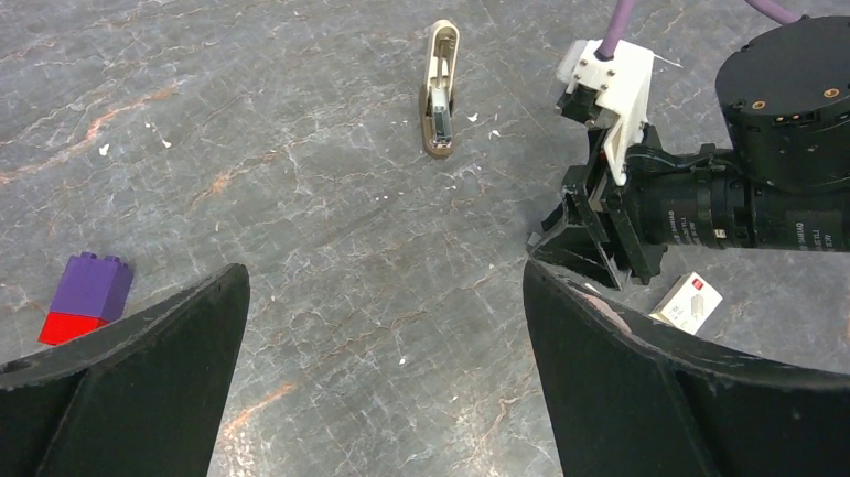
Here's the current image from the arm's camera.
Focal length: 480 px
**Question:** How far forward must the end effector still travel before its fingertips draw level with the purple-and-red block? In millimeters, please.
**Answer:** 70 mm

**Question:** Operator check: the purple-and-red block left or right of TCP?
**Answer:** left

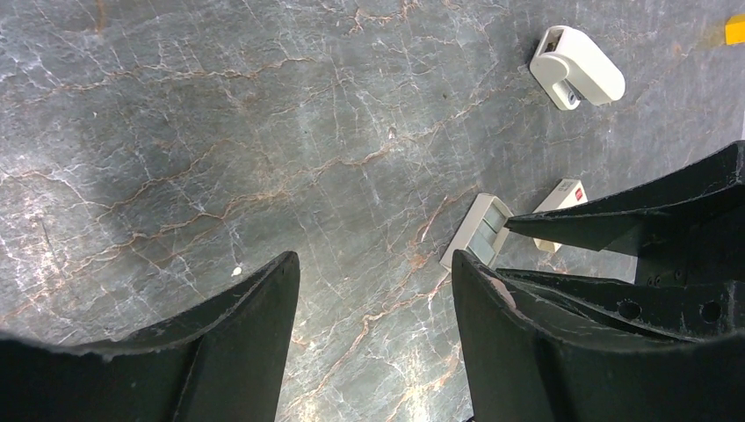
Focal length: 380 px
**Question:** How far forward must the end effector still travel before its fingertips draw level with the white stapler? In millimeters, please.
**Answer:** 151 mm

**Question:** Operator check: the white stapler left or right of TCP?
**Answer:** right

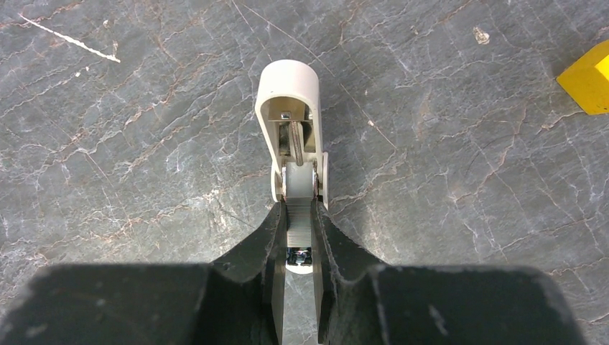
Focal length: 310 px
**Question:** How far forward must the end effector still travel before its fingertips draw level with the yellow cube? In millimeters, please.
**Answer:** 43 mm

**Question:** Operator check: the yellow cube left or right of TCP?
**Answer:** right

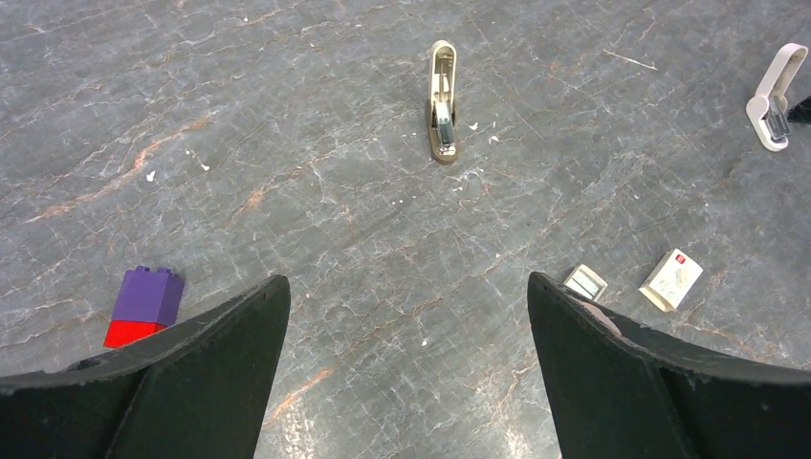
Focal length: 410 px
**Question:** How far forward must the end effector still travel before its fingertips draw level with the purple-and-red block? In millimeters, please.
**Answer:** 72 mm

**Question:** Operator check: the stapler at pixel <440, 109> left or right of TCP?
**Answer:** right

